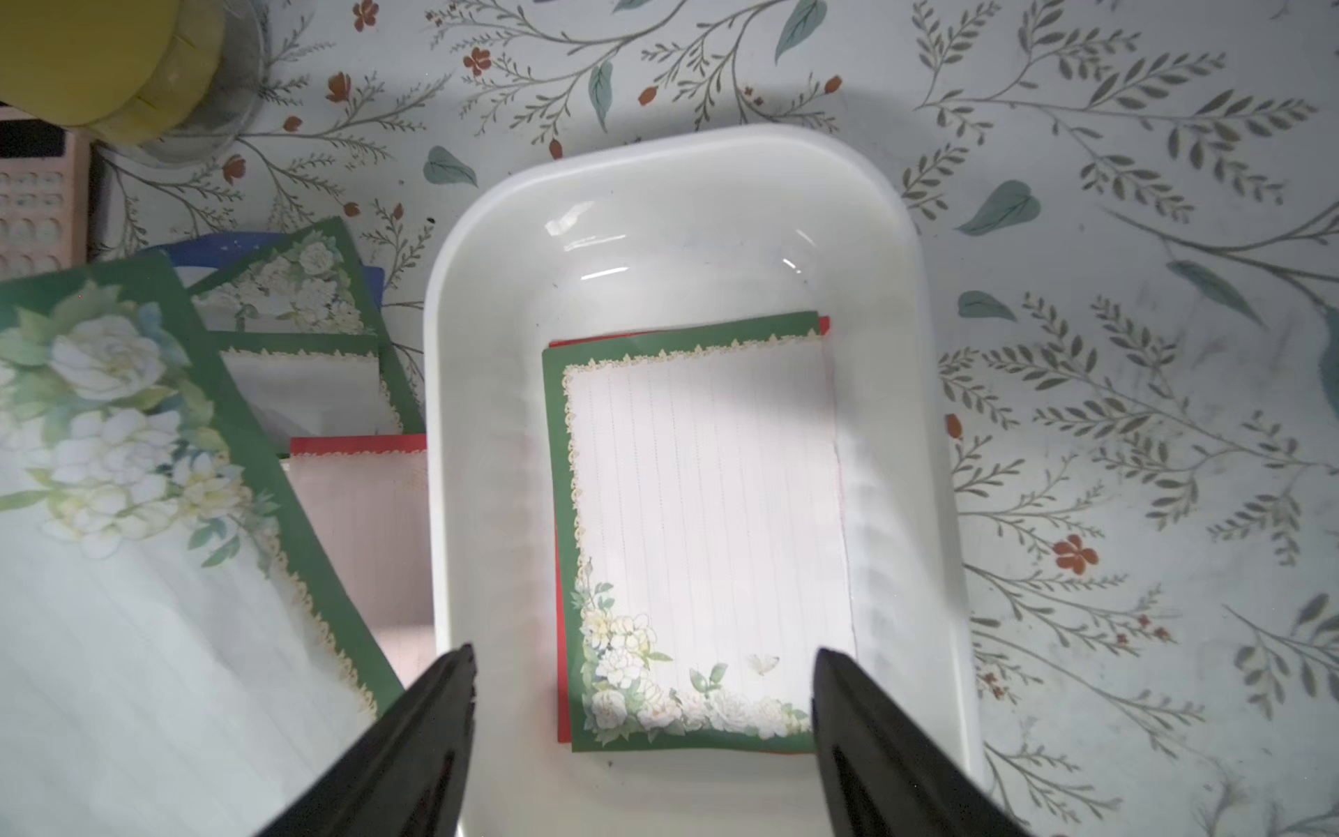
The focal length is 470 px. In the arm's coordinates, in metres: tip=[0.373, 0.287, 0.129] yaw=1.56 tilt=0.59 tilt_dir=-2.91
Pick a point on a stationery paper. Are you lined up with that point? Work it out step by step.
Stationery paper: pixel (702, 520)
Going straight down, the gripper lands at: (691, 564)
Error right in the picture ≈ 0.005 m
Error up in the picture ≈ 0.017 m
Picture right, in the arm's axes = (cos(yaw), sin(yaw)) = (cos(1.56), sin(1.56)) = (0.011, 1.000)
Picture up, in the arm's axes = (-sin(yaw), cos(yaw)) = (-1.000, 0.011)
Move = error right * picture right + error up * picture up = 0.005 * (0.011, 1.000) + 0.017 * (-1.000, 0.011) = (-0.017, 0.005) m
Goal = tip + move = (0.373, 0.287) + (-0.017, 0.005) = (0.356, 0.292) m
Distance to move = sqrt((-0.017)^2 + 0.005^2) = 0.018 m
Lined up (within 0.02 m)? 0.018 < 0.02, so yes
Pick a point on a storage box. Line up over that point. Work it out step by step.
Storage box: pixel (445, 462)
Going straight down, the gripper lands at: (691, 564)
Error right in the picture ≈ -0.083 m
Error up in the picture ≈ 0.040 m
Picture right, in the arm's axes = (cos(yaw), sin(yaw)) = (cos(1.56), sin(1.56)) = (0.011, 1.000)
Picture up, in the arm's axes = (-sin(yaw), cos(yaw)) = (-1.000, 0.011)
Move = error right * picture right + error up * picture up = -0.083 * (0.011, 1.000) + 0.040 * (-1.000, 0.011) = (-0.041, -0.083) m
Goal = tip + move = (0.373, 0.287) + (-0.041, -0.083) = (0.332, 0.204) m
Distance to move = sqrt((-0.041)^2 + (-0.083)^2) = 0.093 m
Lined up before the move (within 0.02 m)? 0.093 >= 0.02, so no
